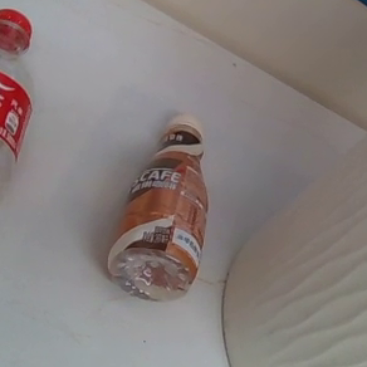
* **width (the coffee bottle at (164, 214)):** 0.057 metres
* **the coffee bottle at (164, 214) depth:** 0.320 metres
